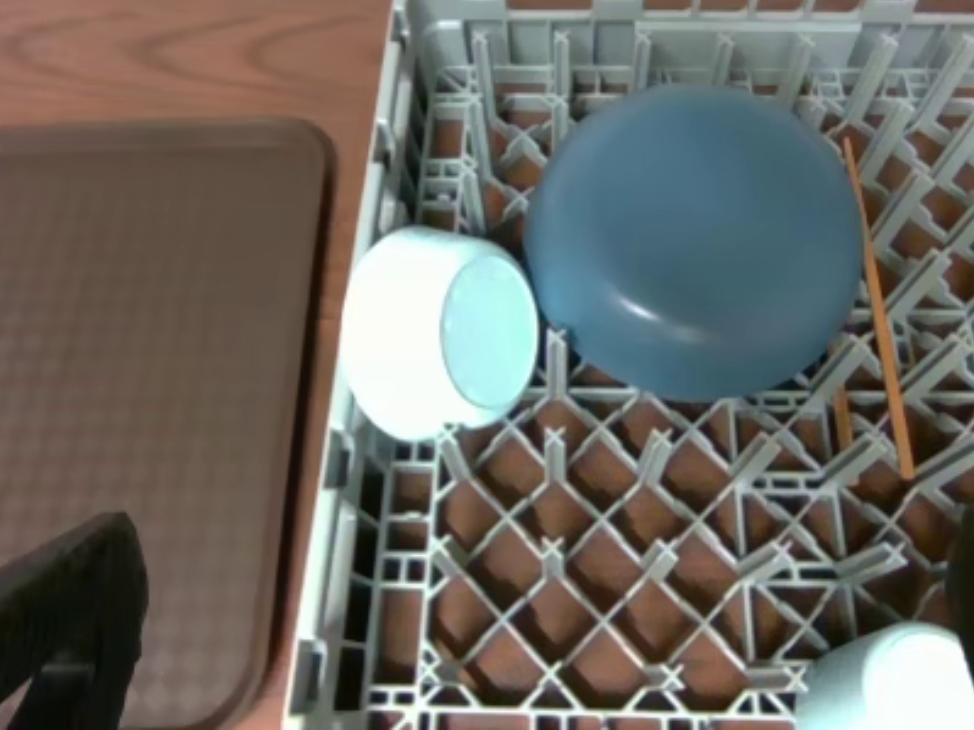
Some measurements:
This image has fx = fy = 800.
the dark blue bowl physical width (inches): 7.3
the grey rack depth (inches): 17.6
the chopstick seen at (904, 462) depth value (inches): 17.7
the chopstick seen at (904, 462) distance from the grey rack seen at (594, 562) (inches): 7.3
